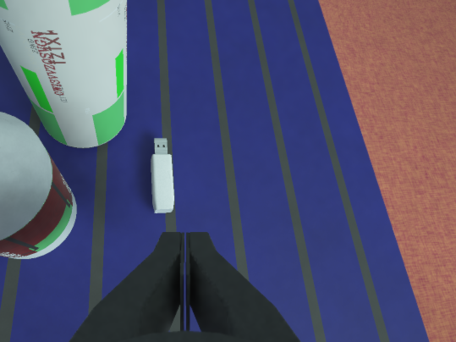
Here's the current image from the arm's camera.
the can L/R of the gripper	Left
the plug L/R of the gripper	Left
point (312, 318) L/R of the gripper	Right
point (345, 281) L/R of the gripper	Right
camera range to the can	3.9 inches
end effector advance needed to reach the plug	2.1 inches
